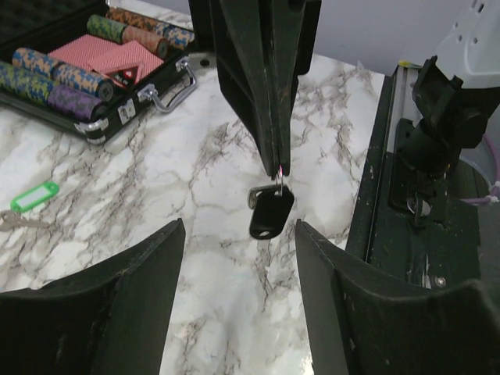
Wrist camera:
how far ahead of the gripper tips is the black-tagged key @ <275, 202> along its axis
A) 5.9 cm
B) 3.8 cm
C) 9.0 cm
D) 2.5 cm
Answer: D) 2.5 cm
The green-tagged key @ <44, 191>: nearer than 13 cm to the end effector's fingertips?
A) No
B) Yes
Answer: A) No
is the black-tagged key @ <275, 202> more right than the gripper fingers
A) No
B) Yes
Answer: B) Yes
